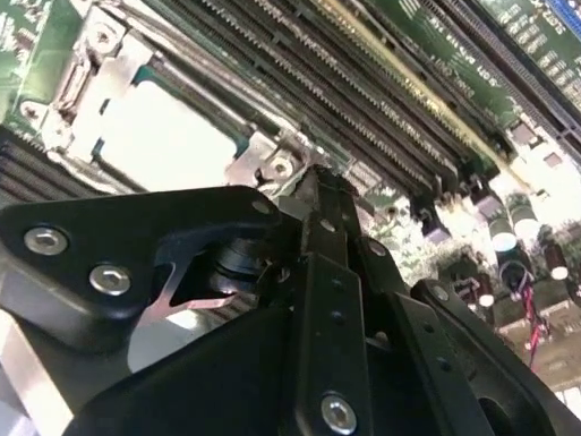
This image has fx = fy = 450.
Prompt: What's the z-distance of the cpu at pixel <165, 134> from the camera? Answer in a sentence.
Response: Along the camera's viewing axis, the cpu at pixel <165, 134> is 6.1 inches out.

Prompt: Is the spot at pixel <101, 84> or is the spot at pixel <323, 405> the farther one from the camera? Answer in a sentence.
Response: In terms of distance to the camera, between the spot at pixel <101, 84> and the spot at pixel <323, 405> the larger belongs to the spot at pixel <101, 84>.

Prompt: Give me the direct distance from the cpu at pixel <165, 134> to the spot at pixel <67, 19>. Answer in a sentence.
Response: The distance separating the cpu at pixel <165, 134> and the spot at pixel <67, 19> is roughly 1.8 inches.

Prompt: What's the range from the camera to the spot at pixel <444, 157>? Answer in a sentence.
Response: Seen from the camera, the spot at pixel <444, 157> lies at a depth of 5.8 inches.

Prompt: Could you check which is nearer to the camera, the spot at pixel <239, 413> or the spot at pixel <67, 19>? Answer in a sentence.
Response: Weighing the spot at pixel <239, 413> against the spot at pixel <67, 19> for camera distance, the nearer is the spot at pixel <239, 413>.

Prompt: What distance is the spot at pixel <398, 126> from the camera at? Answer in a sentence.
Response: The camera sees the spot at pixel <398, 126> at a depth of 5.6 inches.

